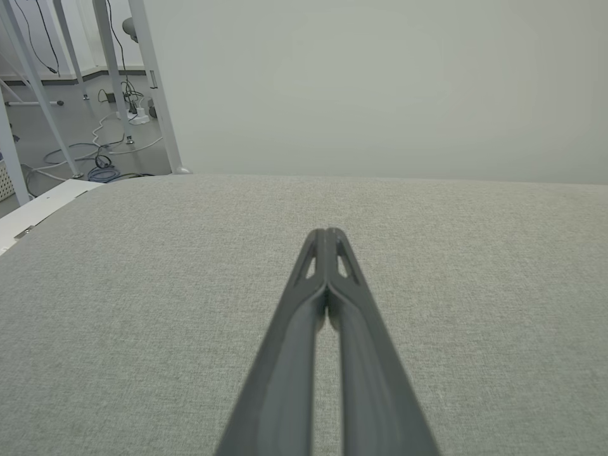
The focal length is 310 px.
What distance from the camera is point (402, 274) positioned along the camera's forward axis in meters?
0.279

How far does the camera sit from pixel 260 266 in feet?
0.955

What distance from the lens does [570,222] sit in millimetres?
345

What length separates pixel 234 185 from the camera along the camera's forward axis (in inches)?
17.11

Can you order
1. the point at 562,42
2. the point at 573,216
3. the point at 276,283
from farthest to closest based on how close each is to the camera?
the point at 562,42
the point at 573,216
the point at 276,283

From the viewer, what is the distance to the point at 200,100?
633mm

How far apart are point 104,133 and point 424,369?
75.94 inches

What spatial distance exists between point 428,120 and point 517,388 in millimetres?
537

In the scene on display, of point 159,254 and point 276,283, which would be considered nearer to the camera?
point 276,283

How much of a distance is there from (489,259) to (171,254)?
311 mm

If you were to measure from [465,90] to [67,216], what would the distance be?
2.237 feet

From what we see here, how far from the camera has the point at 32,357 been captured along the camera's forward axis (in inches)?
8.89

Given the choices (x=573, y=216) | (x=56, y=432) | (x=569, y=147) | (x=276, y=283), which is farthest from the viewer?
(x=569, y=147)

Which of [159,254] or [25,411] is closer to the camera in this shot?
[25,411]

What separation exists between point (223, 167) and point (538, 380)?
67.6cm

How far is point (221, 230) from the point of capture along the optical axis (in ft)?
1.110

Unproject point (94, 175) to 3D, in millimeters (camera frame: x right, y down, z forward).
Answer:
(-846, -212, 1248)

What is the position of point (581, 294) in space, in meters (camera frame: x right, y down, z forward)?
(0.243, 0.059, 0.256)

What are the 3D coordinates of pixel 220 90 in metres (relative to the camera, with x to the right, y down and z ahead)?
(-0.169, -0.278, 0.616)

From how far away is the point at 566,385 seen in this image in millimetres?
199

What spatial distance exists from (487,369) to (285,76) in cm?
56.7

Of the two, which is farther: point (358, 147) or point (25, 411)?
point (358, 147)

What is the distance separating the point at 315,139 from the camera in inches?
25.97
